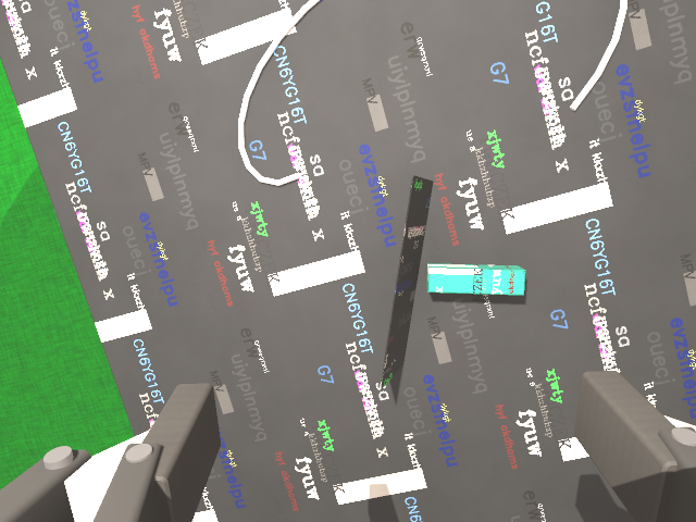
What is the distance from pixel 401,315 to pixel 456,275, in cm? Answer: 4.3
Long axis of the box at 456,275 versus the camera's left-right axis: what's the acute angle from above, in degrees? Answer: 0
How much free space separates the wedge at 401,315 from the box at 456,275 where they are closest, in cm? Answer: 0.5
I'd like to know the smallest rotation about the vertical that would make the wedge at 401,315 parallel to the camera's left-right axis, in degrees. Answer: 82
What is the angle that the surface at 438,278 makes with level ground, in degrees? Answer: 0
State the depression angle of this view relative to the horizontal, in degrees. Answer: 80
